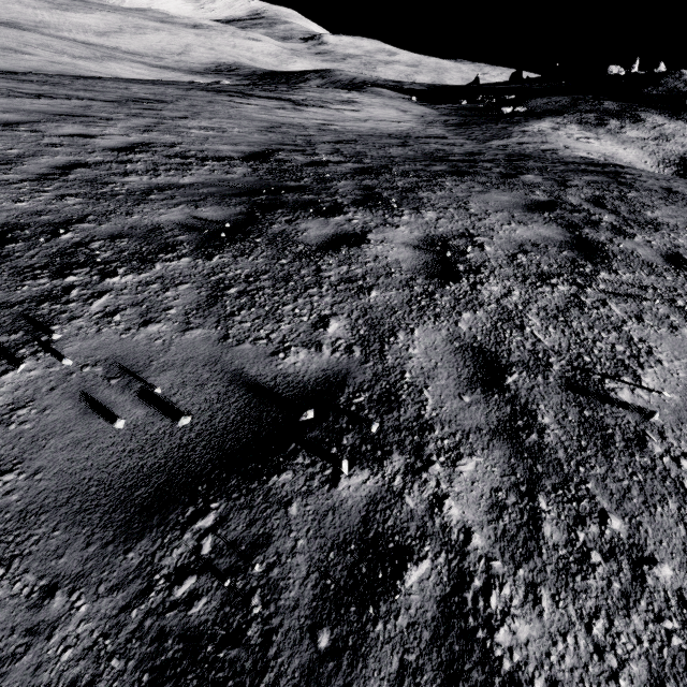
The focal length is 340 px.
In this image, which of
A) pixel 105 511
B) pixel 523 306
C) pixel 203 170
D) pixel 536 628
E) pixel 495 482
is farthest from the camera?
pixel 203 170

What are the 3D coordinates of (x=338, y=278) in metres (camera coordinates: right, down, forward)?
(-0.04, -0.55, 2.89)

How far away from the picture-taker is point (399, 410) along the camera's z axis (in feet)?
6.10

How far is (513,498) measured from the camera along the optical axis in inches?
60.3

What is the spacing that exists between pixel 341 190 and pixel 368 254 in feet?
7.57

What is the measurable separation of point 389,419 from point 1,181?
17.0 ft

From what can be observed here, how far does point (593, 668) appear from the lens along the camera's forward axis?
3.65ft

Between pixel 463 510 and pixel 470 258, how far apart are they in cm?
267

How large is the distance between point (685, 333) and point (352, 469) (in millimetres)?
3148

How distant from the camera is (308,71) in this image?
78.4 meters

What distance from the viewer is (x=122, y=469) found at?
1.47 meters

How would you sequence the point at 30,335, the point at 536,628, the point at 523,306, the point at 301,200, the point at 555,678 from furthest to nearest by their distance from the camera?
1. the point at 301,200
2. the point at 523,306
3. the point at 30,335
4. the point at 536,628
5. the point at 555,678

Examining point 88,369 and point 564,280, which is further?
point 564,280

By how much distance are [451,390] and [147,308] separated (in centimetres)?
208

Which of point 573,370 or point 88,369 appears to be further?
point 573,370

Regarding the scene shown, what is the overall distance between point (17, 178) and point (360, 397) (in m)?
5.06

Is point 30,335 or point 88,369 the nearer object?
point 88,369

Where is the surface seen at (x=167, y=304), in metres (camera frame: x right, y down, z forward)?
(-1.24, -0.28, 2.42)

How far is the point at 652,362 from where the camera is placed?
246cm

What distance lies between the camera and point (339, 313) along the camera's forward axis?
250cm

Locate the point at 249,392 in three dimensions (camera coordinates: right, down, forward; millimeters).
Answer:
(-508, 264, 1856)

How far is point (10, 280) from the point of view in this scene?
2.50 meters

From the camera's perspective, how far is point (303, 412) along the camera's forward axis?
5.57ft
